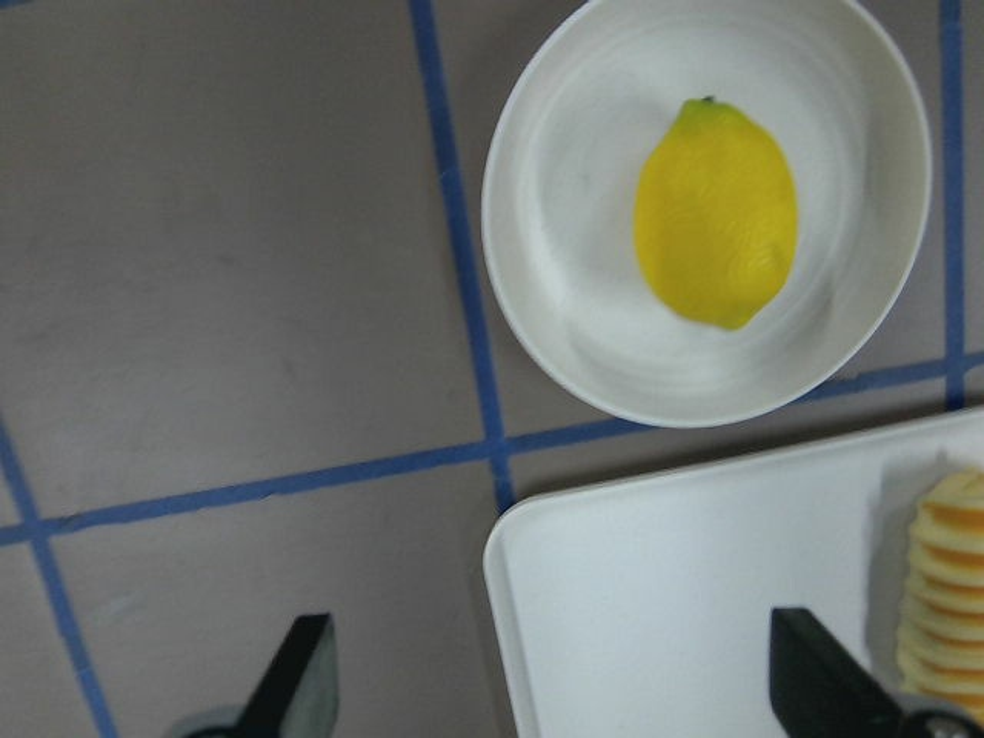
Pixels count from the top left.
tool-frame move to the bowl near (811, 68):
Right 12.5 centimetres / up 17.4 centimetres / forward 17.3 centimetres.
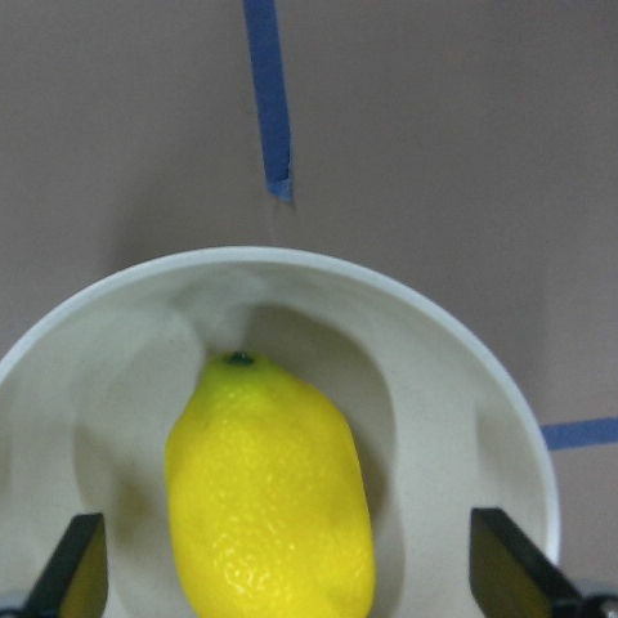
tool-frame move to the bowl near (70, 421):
Left 6.7 centimetres / up 1.8 centimetres / forward 3.5 centimetres.
